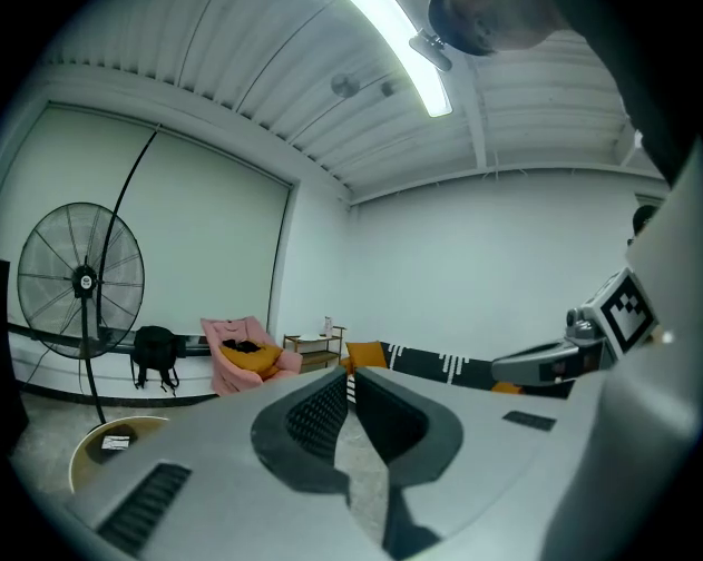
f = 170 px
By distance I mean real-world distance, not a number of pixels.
distance from pixel (x=227, y=306) to pixel (x=497, y=229) is roughly 10.3 ft
A string stretched from pixel (x=369, y=324) to pixel (x=472, y=267) would measure 5.0 ft.
Along the camera's viewing axis, pixel (x=227, y=306) is 5.2 ft out.
